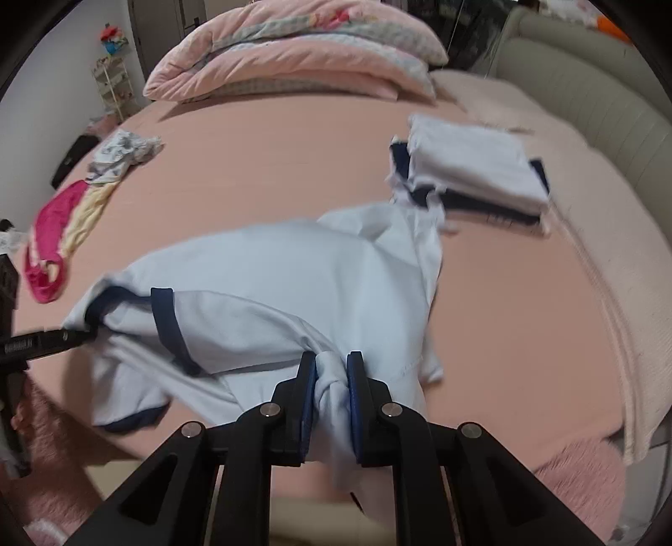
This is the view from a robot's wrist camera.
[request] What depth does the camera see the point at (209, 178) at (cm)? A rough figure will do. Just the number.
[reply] 37
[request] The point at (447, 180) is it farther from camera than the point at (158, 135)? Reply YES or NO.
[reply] NO
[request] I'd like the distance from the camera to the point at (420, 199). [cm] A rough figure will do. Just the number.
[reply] 29
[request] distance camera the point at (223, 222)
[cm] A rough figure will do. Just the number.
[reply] 31
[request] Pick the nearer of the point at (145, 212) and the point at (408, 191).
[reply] point at (408, 191)
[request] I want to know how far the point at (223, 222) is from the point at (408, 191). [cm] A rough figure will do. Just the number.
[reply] 24
